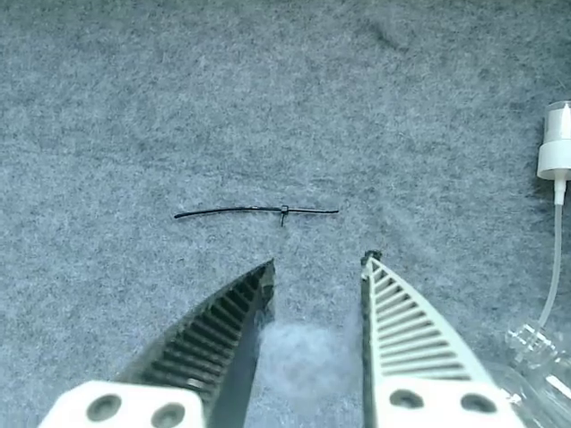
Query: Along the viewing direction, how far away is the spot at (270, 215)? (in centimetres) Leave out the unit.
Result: 26.3
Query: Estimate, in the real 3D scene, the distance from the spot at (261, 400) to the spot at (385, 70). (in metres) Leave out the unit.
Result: 0.222
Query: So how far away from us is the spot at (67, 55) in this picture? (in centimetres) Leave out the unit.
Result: 31.3
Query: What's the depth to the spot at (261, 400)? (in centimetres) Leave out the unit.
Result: 24.7
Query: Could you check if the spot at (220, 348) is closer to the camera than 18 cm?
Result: Yes
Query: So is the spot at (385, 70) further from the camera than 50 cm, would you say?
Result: No
